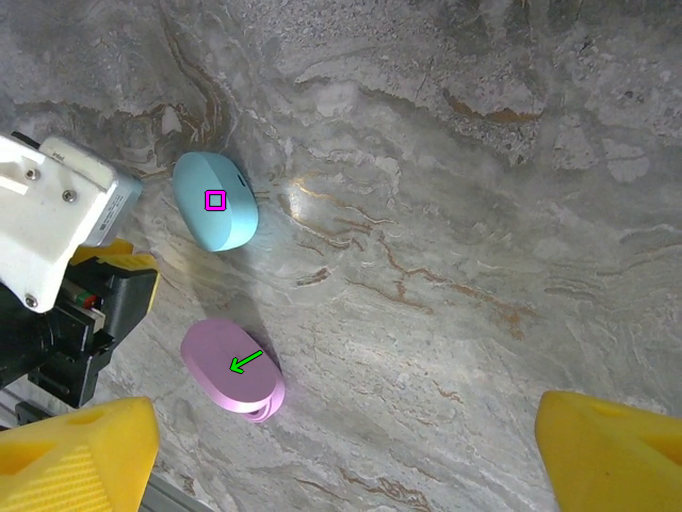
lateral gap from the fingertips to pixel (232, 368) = Left 0.06 m
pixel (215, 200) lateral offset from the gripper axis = Left 0.07 m
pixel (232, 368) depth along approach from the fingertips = 0.10 m
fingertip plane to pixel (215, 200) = 0.15 m
